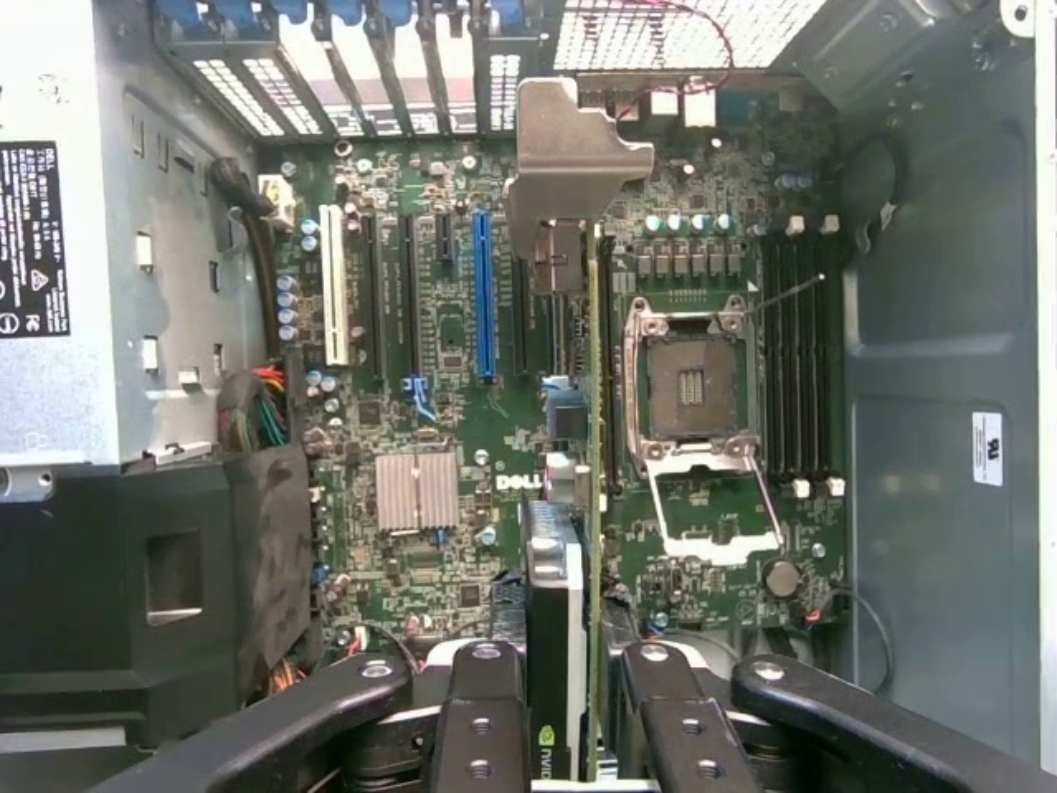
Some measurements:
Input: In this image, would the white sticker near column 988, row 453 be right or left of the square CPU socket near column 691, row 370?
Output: right
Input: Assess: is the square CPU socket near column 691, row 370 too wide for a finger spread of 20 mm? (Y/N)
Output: Y.
